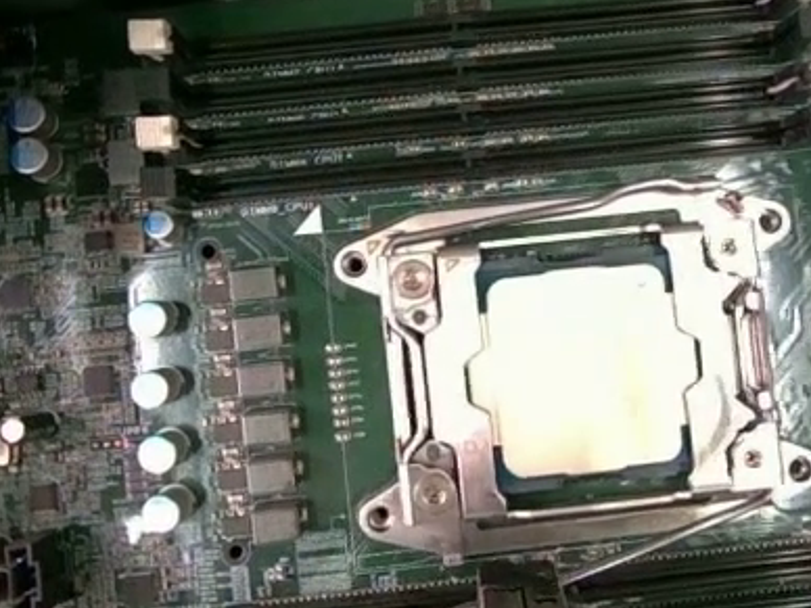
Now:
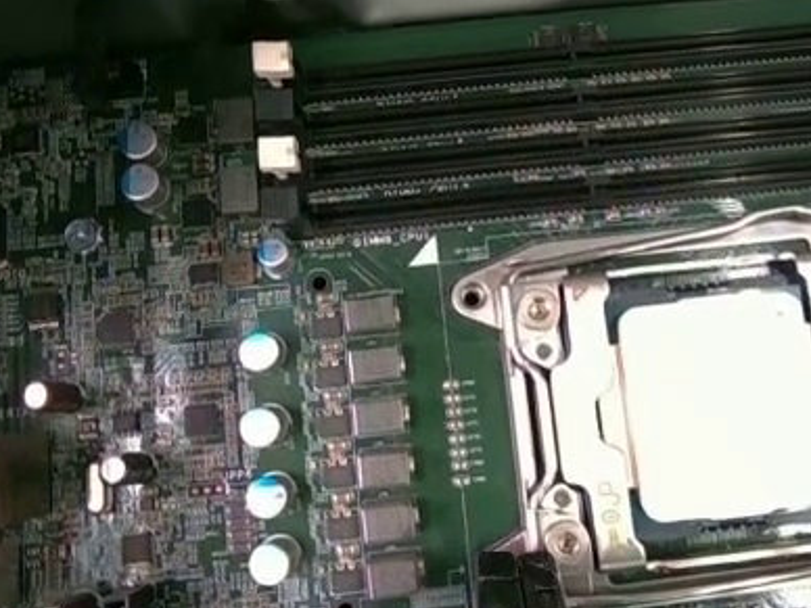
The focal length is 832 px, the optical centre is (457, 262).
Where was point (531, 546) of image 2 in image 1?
[406, 498]
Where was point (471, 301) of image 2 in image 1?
[354, 268]
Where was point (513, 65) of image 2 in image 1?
[397, 35]
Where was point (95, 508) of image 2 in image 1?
[1, 462]
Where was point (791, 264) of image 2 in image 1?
[656, 236]
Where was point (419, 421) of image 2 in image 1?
[303, 381]
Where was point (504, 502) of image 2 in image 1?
[380, 456]
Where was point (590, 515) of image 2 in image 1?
[457, 469]
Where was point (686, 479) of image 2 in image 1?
[547, 436]
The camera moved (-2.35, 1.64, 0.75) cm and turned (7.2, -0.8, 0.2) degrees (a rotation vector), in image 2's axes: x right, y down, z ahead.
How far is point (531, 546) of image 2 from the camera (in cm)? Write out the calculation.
Match in image 1: (406, 498)
Lens distortion: small
With the camera's turn undone = (406, 498) rotated by (-7.2, 0.8, -0.2) degrees = (417, 616)
Shift in x = 417 - 531 = -114 px
Pixels from centre = 417 - 457 = -40 px
Depth = (focal length × move right - pixels from centre × move ahead) / shift = (832 × (-2.35) - (-40) × 0.75) / (-114) = (-1955.2 - (-30)) / (-114) = -1925.2 / (-114) = 16.9 cm
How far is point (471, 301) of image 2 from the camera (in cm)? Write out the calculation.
Match in image 1: (354, 268)
Lens distortion: small
With the camera's turn undone = (354, 268) rotated by (-7.2, 0.8, -0.2) degrees = (365, 373)
Shift in x = 365 - 471 = -106 px
Pixels from centre = 365 - 457 = -92 px
Depth = (focal length × move right - pixels from centre × move ahead) / shift = (832 × (-2.35) - (-92) × 0.75) / (-106) = (-1955.2 - (-69)) / (-106) = -1886.2 / (-106) = 17.8 cm
